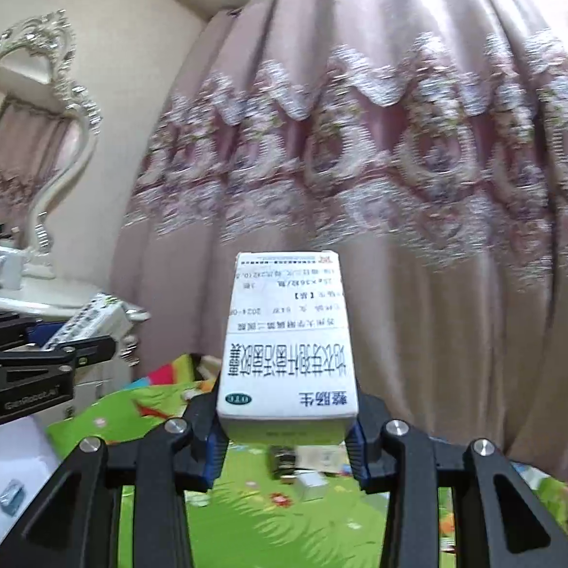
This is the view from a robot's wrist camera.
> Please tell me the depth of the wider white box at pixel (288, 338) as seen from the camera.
Approx. 95 millimetres.
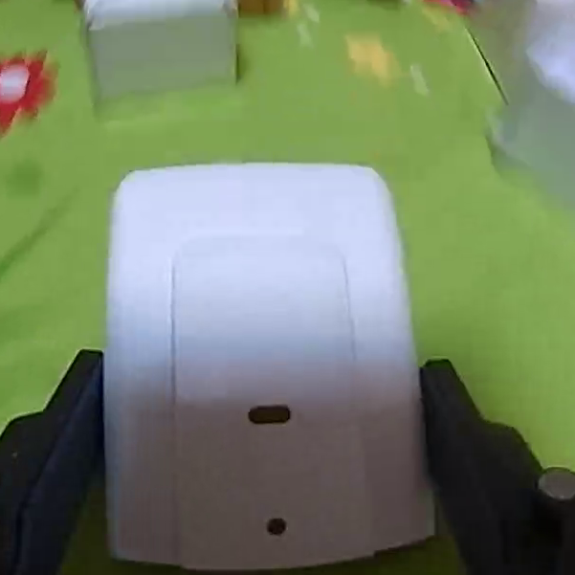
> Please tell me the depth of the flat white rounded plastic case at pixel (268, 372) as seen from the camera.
Approx. 102 millimetres.
